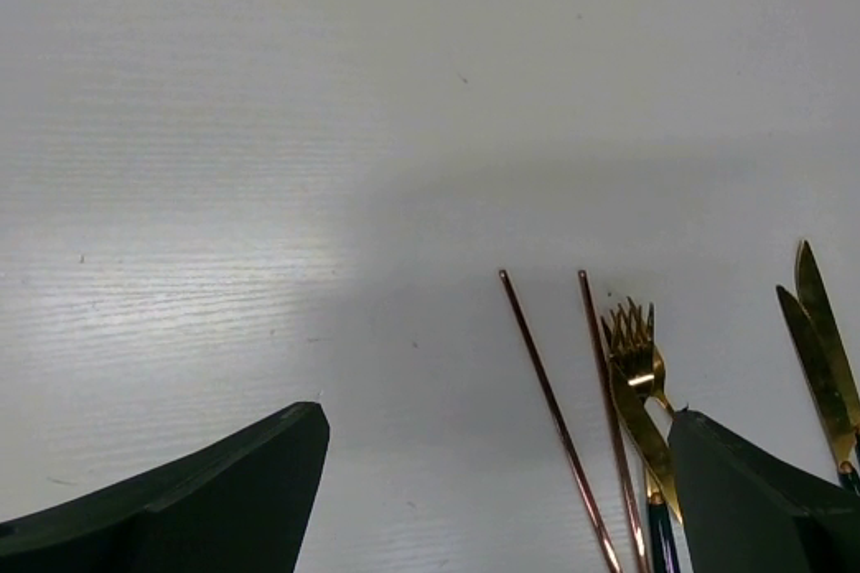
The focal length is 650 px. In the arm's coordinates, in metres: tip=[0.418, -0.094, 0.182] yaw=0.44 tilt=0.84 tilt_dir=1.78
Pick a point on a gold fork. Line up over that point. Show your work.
Gold fork: at (635, 359)
Where the gripper would land: (424, 358)
Offset right in the image ≈ 0.106 m
Offset up in the image ≈ -0.001 m
Image right, in the arm's axes = (cos(yaw), sin(yaw)) = (cos(0.44), sin(0.44)) = (0.905, 0.426)
Image up, in the arm's axes = (-sin(yaw), cos(yaw)) = (-0.426, 0.905)
Move = offset right × image right + offset up × image up = 0.106 × (0.905, 0.426) + (-0.001) × (-0.426, 0.905) = (0.096, 0.044) m
New position = tip + move = (0.418, -0.094) + (0.096, 0.044) = (0.514, -0.050) m
Length of the move = √(0.096² + 0.044²) = 0.106 m
Lined up already (within 0.02 m)? 0.106 ≥ 0.02, so no
